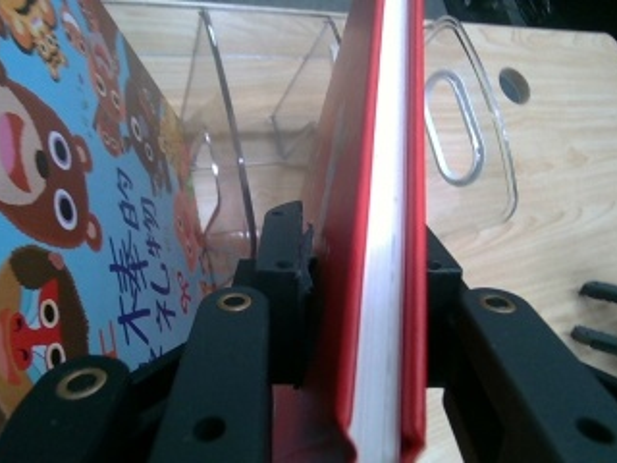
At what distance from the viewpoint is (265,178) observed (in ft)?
1.159

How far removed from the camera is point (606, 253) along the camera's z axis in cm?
49.7

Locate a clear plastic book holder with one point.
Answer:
(467, 124)

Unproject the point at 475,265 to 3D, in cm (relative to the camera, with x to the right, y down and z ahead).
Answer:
(16.4, 3.3, 41.6)

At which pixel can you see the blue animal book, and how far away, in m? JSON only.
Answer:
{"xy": [4, 193], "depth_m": 0.093}

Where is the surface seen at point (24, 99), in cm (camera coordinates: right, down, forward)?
(-7.5, -3.5, 10.8)

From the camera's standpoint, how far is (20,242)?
0.309 feet

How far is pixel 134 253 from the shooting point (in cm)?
16.3

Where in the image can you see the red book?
[371,193]

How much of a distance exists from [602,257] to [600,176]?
0.109 metres

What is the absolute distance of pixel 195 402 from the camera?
53 millimetres

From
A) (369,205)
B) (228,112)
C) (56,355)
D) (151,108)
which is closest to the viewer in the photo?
(369,205)

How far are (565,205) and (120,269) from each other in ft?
1.655

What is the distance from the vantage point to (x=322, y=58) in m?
0.299

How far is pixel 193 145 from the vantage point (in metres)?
0.312

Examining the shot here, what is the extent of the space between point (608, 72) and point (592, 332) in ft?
1.293

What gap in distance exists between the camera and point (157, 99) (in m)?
0.255

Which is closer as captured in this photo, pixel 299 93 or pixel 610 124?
pixel 299 93

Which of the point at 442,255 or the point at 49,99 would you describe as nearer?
the point at 442,255

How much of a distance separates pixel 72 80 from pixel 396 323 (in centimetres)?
13.6
